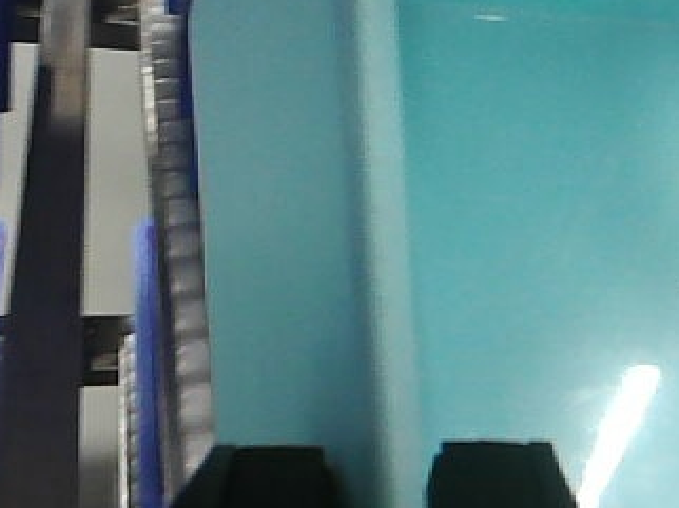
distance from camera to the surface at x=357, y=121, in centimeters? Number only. 12.6
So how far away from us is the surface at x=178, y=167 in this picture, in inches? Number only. 29.9
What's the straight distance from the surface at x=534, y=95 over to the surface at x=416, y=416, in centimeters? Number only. 13.7
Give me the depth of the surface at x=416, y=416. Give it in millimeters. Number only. 113
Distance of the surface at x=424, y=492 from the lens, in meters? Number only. 0.103
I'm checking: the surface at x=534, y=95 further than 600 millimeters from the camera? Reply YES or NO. NO
